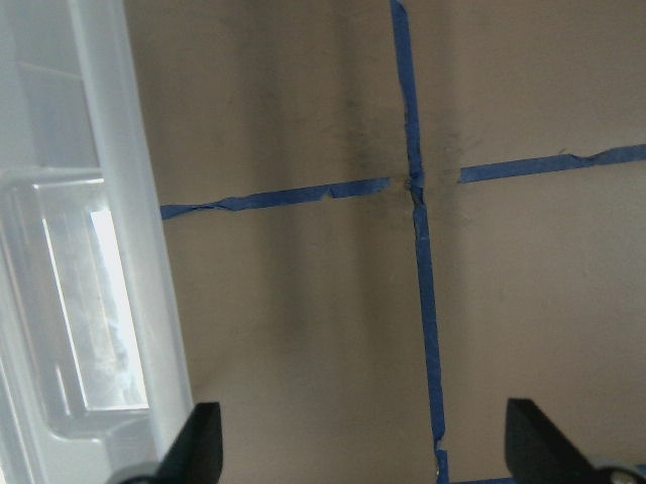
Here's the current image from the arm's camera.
**What is the distance between the surface at (428, 416) and the surface at (302, 436), measured point to point? Measure in cm. Digits only.**
9.6

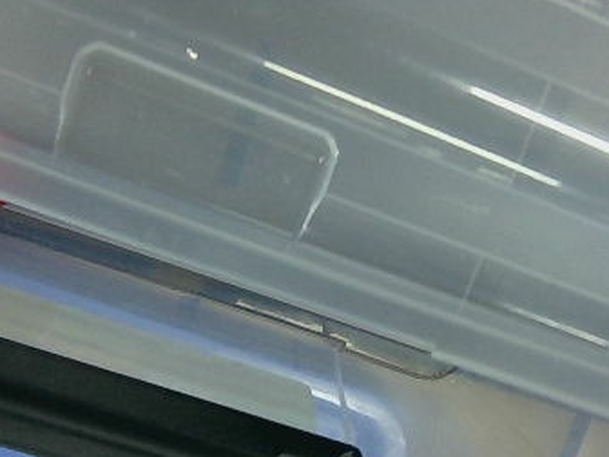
**What is the distance between the surface at (232, 439) and the surface at (169, 421), measured point to point? Measure in cm. Digits only.**
2.2

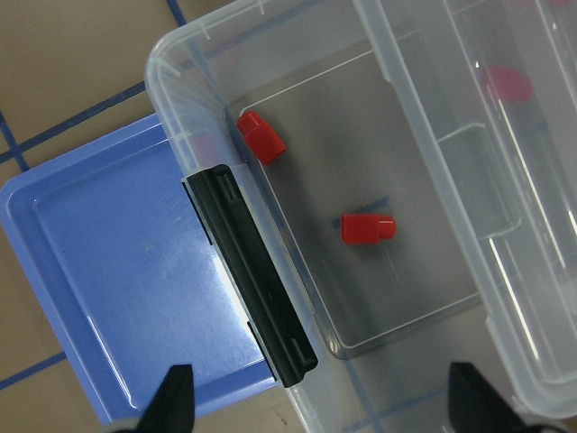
**What is the distance between the surface at (359, 170) and the surface at (95, 289), measured point to point? Measure in cm. Digits only.**
34.2

